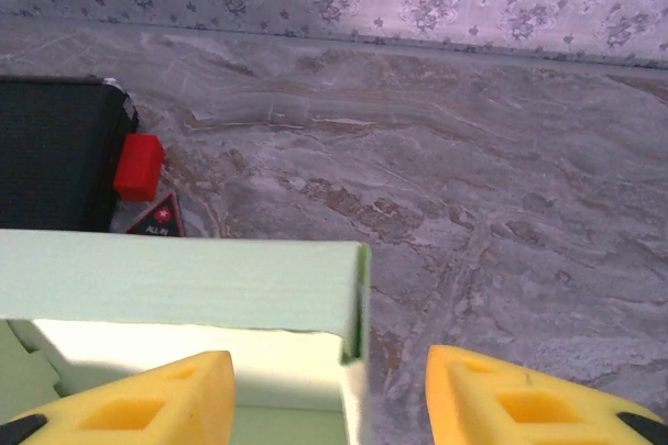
<question>Is the black case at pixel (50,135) less than 17 cm from the gripper's fingertips?</question>
<answer>No.</answer>
<question>Sideways distance, fingertips to the small red block, in cm?</question>
<answer>18 cm to the left.</answer>
<question>In this wrist-cam shot, is the small black-red triangle right of the fingers?</question>
<answer>No.</answer>
<question>Would the small black-red triangle remain out ahead of the end effector after it moves 20 cm forward?</question>
<answer>Yes.</answer>
